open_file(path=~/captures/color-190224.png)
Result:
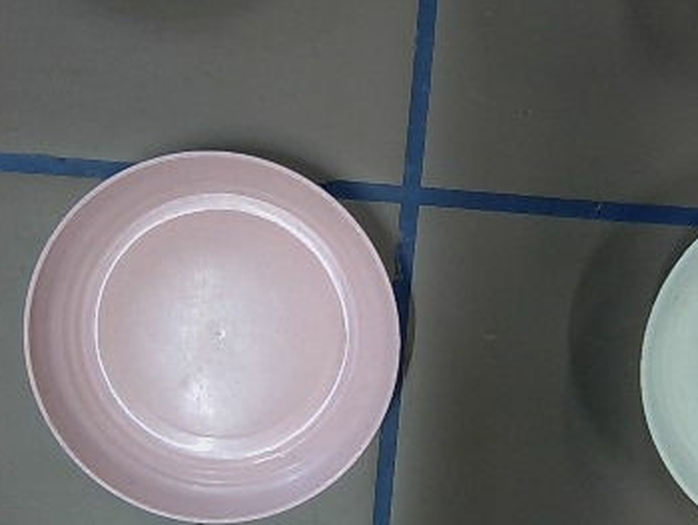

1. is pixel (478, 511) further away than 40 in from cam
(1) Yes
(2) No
2
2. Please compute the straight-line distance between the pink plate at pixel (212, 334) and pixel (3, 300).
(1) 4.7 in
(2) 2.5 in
1
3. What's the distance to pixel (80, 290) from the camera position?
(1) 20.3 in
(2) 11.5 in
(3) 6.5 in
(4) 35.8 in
1
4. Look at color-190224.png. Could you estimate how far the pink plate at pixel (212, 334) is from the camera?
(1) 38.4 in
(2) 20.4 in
2
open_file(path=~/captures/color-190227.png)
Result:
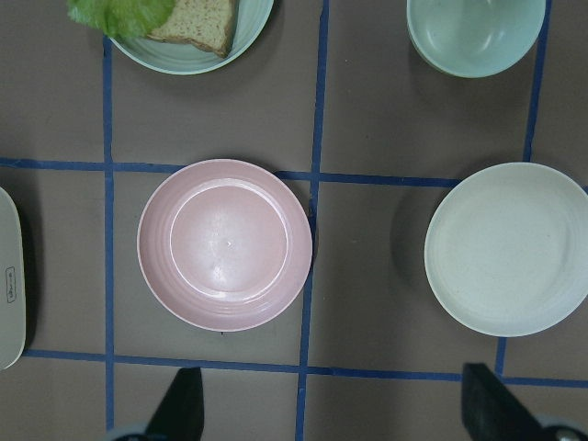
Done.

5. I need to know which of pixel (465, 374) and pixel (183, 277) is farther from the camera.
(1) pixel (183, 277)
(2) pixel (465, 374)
1
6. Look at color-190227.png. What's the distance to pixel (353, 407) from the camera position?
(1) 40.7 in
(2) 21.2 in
2
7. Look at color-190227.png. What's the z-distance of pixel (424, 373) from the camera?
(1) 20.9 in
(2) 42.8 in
1
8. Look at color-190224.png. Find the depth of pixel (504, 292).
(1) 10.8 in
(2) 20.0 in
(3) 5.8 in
2
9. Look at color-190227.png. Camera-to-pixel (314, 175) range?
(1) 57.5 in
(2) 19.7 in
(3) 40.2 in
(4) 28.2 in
2
